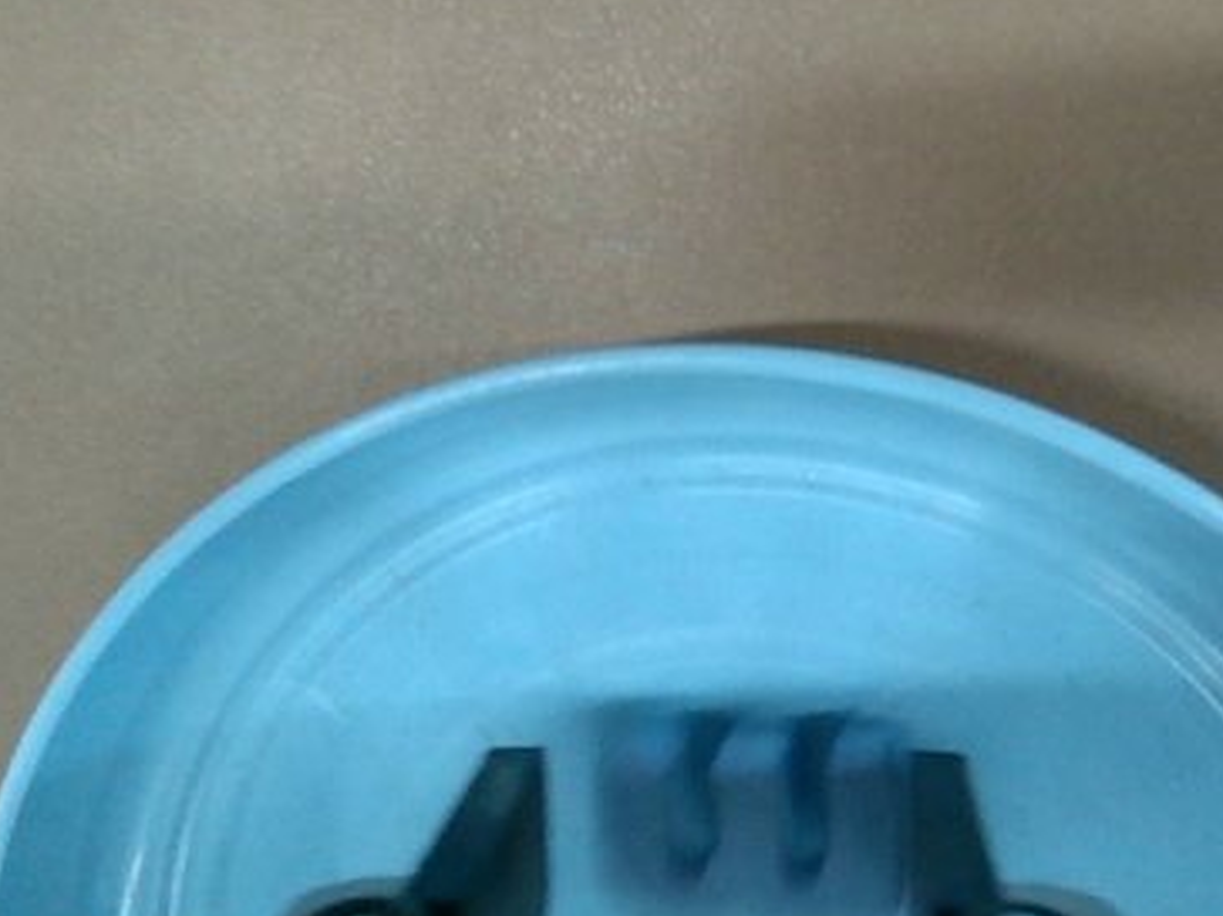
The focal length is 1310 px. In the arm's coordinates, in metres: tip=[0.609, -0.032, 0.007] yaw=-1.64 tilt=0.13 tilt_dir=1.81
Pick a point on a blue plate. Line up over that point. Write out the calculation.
Blue plate: pixel (534, 547)
Spot straight below the gripper: (724, 858)
Offset right in the image ≈ -0.023 m
Offset up in the image ≈ 0.041 m
Image right, in the arm's axes = (cos(yaw), sin(yaw)) = (cos(-1.64), sin(-1.64)) = (-0.069, -0.998)
Image up, in the arm's axes = (-sin(yaw), cos(yaw)) = (0.998, -0.069)
Move = offset right × image right + offset up × image up = -0.023 × (-0.069, -0.998) + 0.041 × (0.998, -0.069) = (0.043, 0.020) m
Target = tip + move = (0.609, -0.032) + (0.043, 0.020) = (0.652, -0.012) m
Length of the move = √(0.043² + 0.020²) = 0.047 m
Lined up already (within 0.02 m)? 0.047 ≥ 0.02, so no
